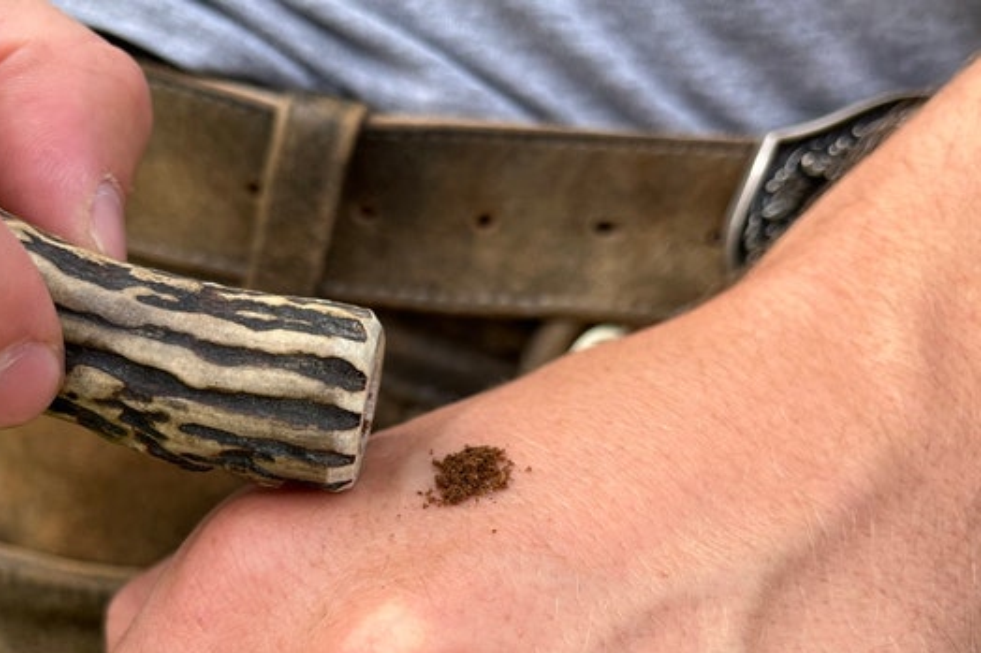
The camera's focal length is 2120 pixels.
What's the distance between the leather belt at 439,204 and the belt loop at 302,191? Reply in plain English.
~0.029 meters
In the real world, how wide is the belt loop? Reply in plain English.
Around 0.016 meters across.
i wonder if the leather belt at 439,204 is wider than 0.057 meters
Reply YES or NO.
NO
